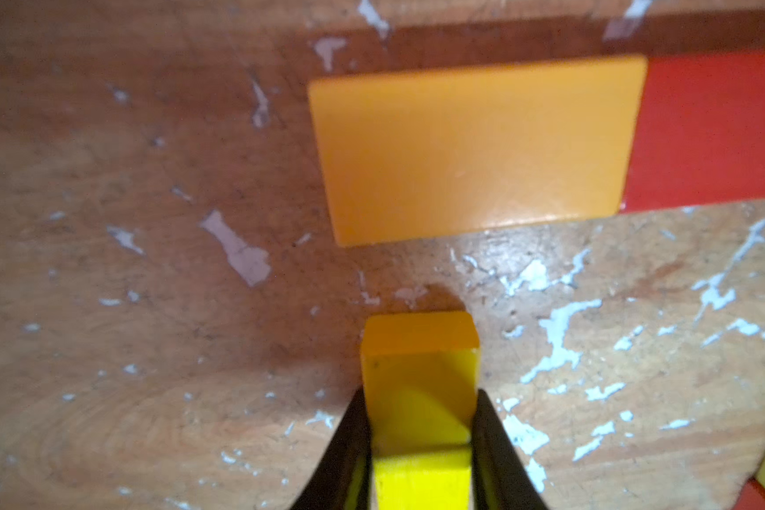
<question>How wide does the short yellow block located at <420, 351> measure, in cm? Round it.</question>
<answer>approximately 3 cm</answer>
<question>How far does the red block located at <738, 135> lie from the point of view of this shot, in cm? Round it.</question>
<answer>approximately 6 cm</answer>
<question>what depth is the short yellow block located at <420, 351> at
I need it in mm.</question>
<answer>approximately 71 mm</answer>
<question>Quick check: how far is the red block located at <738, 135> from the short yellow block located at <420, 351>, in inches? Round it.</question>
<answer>approximately 3 in</answer>
